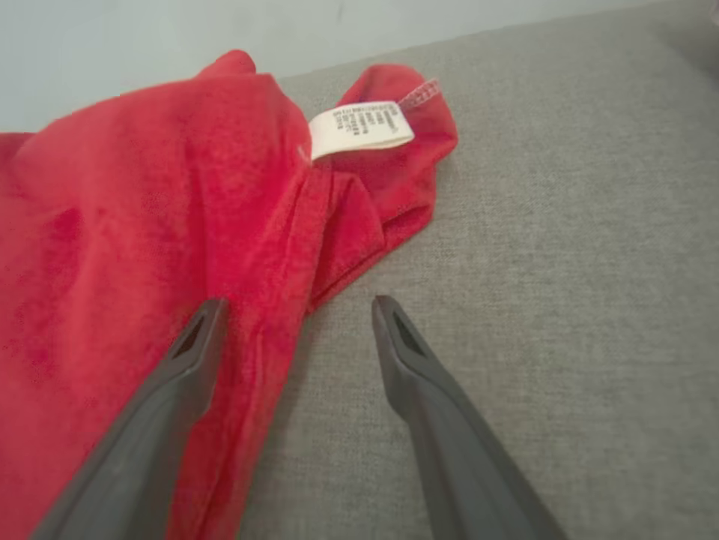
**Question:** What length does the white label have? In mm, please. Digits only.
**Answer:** 33

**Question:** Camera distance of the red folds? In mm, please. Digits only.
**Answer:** 105

